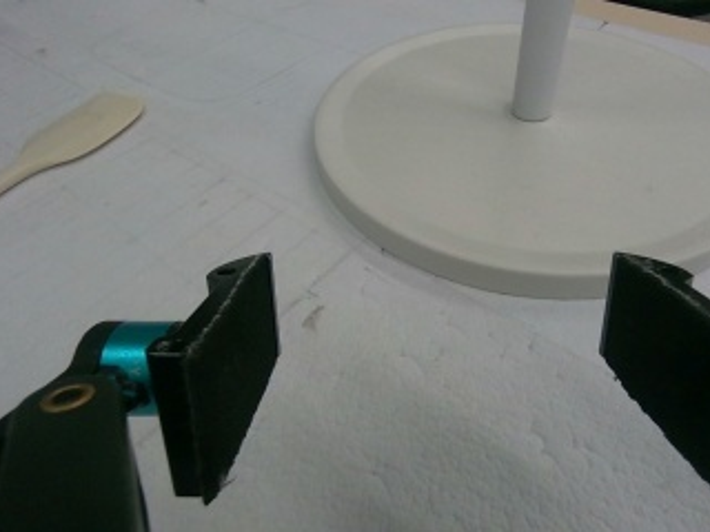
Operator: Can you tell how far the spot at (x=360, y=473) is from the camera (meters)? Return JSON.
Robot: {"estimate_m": 0.130}
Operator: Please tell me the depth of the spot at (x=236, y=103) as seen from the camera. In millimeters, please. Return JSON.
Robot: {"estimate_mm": 271}
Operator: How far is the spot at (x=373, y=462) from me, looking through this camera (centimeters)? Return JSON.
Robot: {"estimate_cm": 13.2}
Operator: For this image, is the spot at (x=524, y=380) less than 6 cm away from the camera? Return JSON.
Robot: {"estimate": false}
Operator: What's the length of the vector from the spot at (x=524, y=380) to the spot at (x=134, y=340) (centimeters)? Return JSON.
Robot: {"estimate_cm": 11.0}
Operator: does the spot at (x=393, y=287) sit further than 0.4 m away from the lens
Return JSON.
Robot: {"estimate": false}
